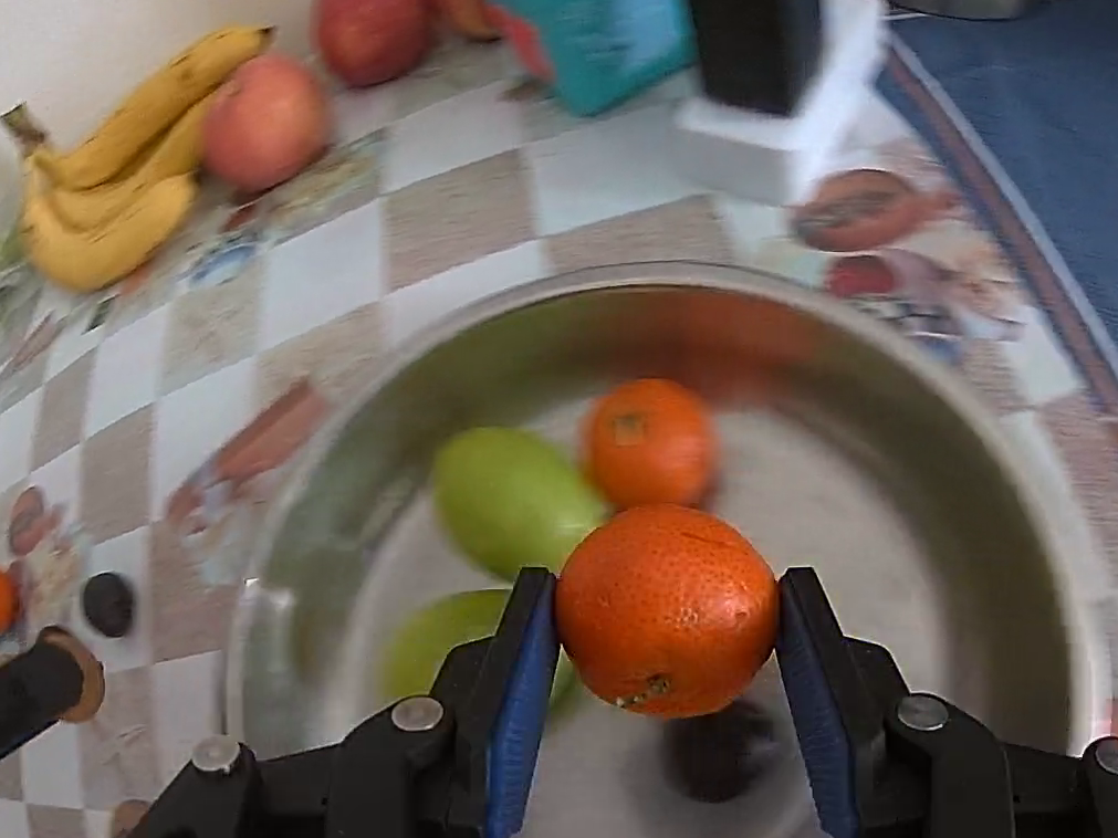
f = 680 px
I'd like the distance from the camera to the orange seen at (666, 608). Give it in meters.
0.101 m
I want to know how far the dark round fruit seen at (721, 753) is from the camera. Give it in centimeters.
14.2 cm
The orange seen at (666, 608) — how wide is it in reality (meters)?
0.037 m
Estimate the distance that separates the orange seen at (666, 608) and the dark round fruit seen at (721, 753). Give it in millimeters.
65 mm
